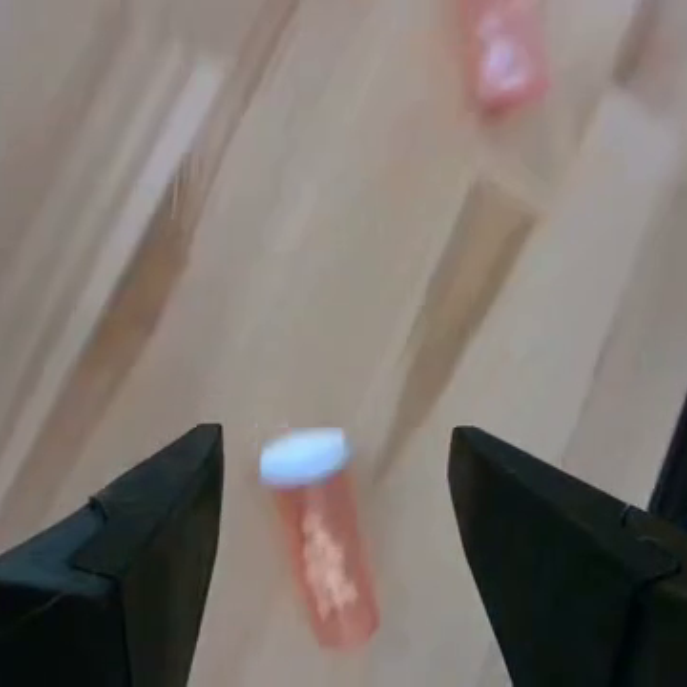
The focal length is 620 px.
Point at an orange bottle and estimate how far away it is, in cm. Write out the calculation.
Position in the image: (302, 466)
Edge pixels: (298, 431), (339, 647)
Span in pixels = √((339 - 298)² + (647 - 431)²) = 220 px
Actual span ≈ 7.4 cm
Depth = focal length × actual span / span in pixels = 620 × 7.4 / 220 = 20.9 cm
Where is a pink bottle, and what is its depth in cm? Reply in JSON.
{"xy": [510, 65], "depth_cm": 23.1}
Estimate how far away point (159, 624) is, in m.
0.07
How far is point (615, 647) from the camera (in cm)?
6.4
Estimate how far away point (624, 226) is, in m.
0.25
